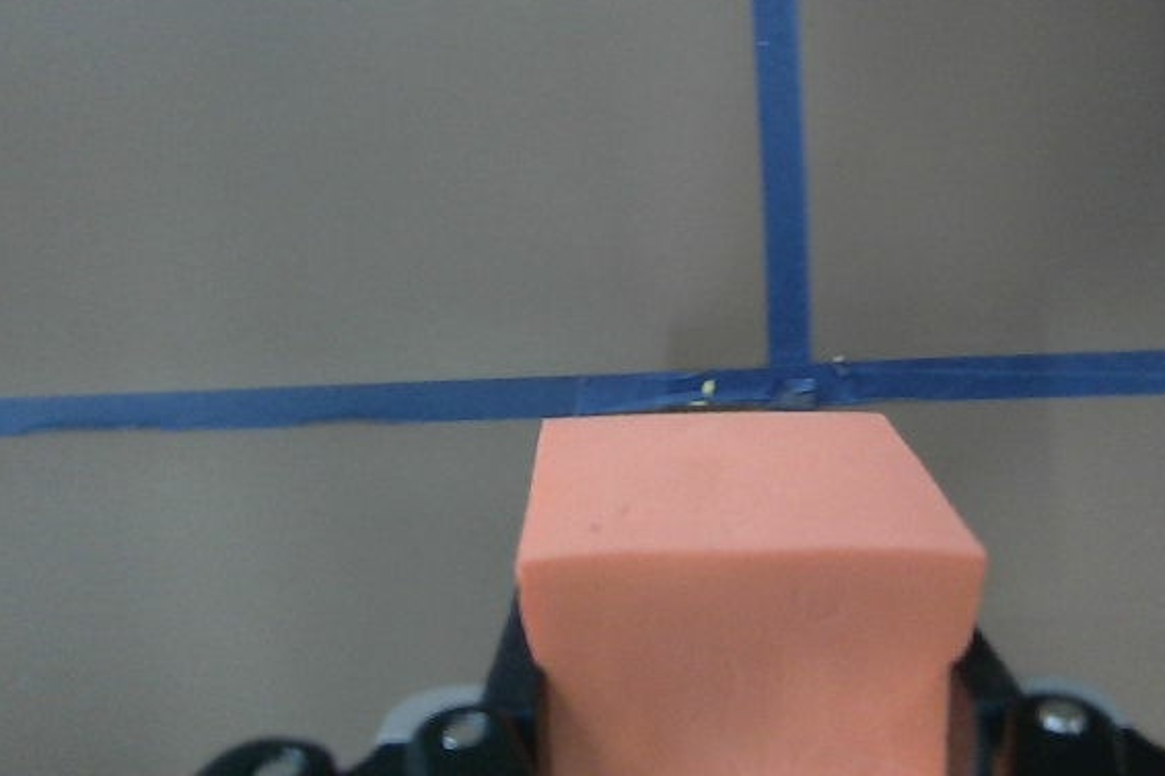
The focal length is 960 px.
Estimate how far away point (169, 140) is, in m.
0.234
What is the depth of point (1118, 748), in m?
0.102
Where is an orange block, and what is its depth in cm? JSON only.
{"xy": [752, 585], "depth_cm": 12.7}
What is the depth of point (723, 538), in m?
0.129
